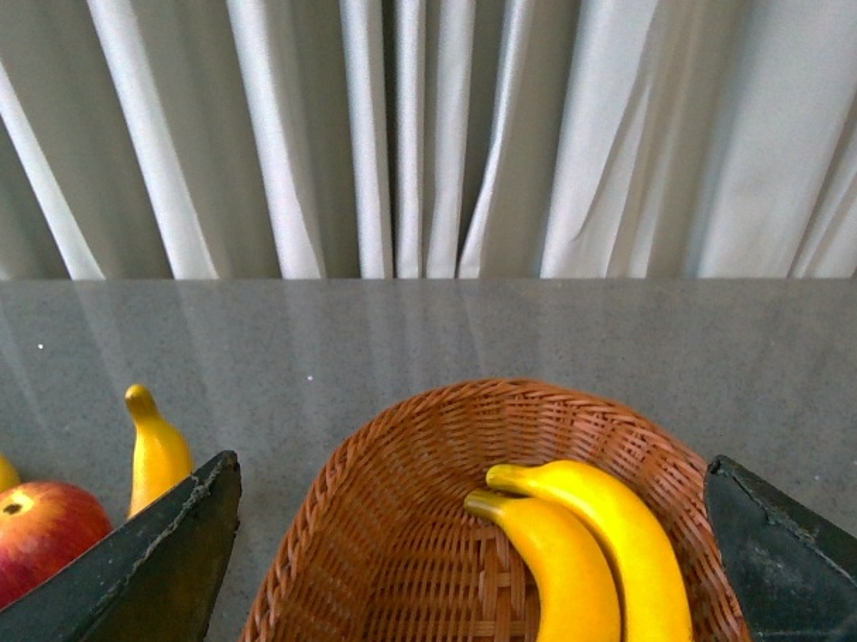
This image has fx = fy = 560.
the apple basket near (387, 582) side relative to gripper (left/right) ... left
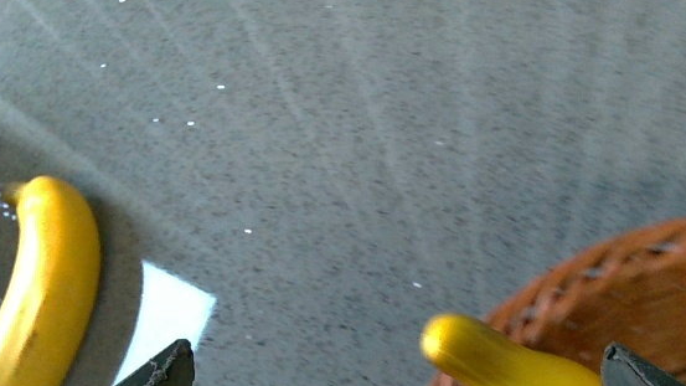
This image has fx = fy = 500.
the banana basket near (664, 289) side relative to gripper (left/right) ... right
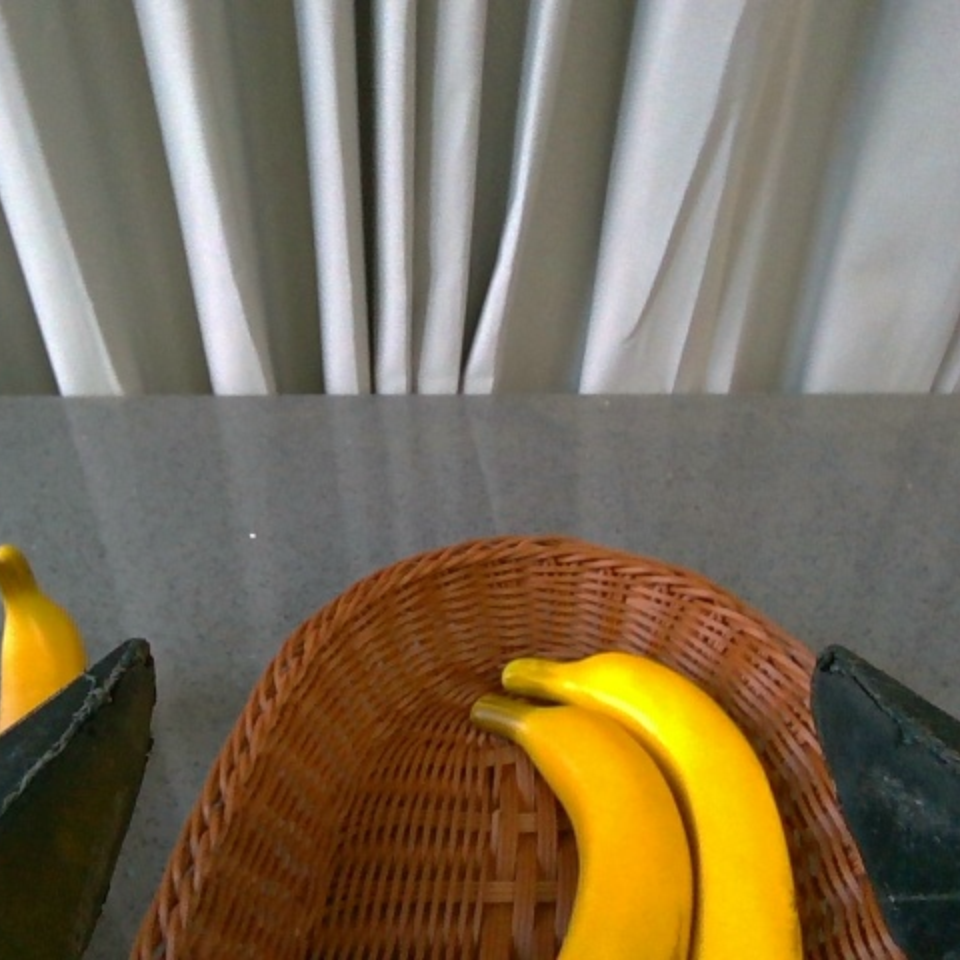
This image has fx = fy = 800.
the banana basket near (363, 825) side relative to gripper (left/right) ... left
